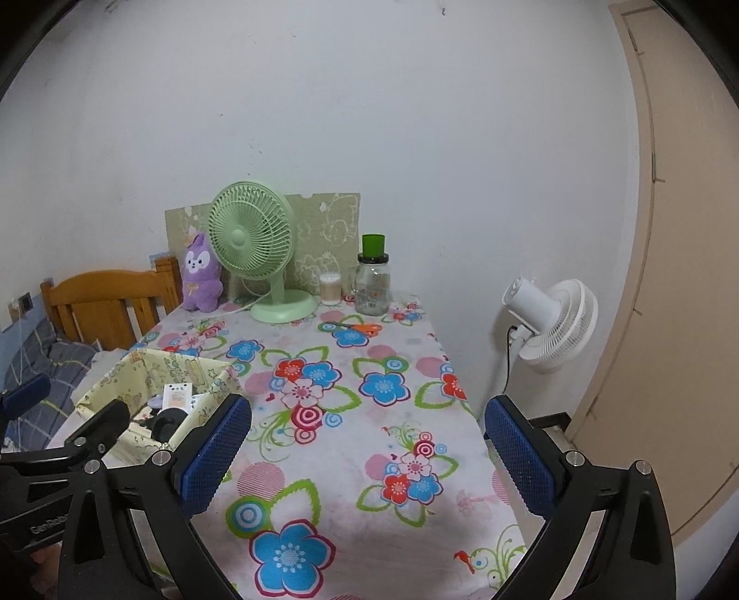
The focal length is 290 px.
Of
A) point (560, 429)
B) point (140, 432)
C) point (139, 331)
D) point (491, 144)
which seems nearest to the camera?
point (140, 432)

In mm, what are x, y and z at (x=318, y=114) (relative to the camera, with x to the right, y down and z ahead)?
(-129, -531, 603)

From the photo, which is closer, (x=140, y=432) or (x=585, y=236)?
(x=140, y=432)

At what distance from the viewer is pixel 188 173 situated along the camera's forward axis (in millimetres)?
633

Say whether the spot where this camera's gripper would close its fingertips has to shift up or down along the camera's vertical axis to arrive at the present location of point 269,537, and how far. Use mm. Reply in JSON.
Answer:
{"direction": "down", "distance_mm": 191}

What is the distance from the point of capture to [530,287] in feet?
2.17

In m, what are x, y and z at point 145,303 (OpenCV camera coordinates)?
(-0.759, -0.044, 0.755)

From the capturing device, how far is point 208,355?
1.689 ft

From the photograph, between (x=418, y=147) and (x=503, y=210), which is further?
(x=503, y=210)

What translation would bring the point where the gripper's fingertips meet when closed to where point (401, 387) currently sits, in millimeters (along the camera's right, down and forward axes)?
(54, 79, 321)

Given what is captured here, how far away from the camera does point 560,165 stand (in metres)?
0.66

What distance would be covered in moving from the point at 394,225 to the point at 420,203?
0.09 metres

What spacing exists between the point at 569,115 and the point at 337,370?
105.6 centimetres

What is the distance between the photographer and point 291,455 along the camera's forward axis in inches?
12.66

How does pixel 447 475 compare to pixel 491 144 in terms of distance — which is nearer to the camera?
pixel 447 475

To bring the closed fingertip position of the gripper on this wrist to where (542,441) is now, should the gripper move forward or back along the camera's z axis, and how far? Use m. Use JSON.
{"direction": "back", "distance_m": 0.055}

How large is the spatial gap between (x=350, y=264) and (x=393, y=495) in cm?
62.5

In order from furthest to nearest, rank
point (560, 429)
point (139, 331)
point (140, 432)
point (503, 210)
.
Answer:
point (560, 429) → point (139, 331) → point (503, 210) → point (140, 432)

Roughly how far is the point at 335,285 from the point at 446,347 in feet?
1.42

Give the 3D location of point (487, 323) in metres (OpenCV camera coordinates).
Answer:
(0.398, 0.025, 0.886)

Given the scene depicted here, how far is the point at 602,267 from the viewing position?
2.660 feet

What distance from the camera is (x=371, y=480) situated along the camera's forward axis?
0.29 m

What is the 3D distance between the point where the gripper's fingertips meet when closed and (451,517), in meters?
0.23

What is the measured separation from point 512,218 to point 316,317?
63.8cm

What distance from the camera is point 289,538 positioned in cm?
21.6

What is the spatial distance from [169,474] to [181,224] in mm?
876

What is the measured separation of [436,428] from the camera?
1.202 feet
